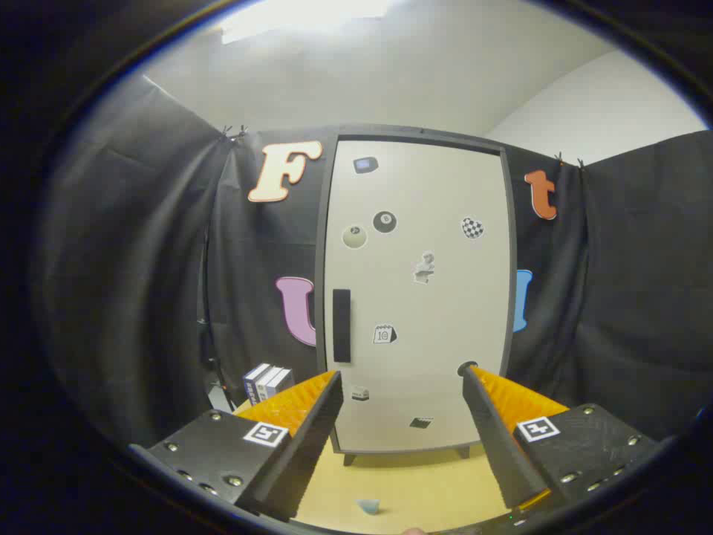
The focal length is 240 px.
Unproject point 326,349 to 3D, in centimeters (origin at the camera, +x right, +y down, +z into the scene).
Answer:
(-6.0, 16.9, 42.1)

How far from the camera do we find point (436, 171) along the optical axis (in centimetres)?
41.4

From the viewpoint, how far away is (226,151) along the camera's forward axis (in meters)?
0.972

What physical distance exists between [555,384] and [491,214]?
125.5cm

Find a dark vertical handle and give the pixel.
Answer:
[342, 325]

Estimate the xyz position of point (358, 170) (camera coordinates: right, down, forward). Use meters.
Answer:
(-0.004, -0.211, 0.431)

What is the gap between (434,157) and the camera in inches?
16.39

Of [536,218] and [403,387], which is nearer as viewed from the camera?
[403,387]

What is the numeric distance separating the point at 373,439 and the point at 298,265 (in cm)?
71.9

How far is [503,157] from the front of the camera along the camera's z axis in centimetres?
40.3

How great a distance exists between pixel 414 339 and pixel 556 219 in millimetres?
1082

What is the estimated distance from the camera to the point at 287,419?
0.086m

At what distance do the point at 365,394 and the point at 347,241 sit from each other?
33.4 centimetres

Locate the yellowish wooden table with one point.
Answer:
(411, 482)

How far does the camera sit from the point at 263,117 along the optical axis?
1.720m

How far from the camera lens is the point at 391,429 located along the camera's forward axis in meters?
0.409

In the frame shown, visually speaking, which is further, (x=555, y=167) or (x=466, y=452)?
(x=555, y=167)

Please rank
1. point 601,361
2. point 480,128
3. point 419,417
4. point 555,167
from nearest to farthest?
point 419,417 < point 601,361 < point 555,167 < point 480,128

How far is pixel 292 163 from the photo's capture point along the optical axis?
93.6cm
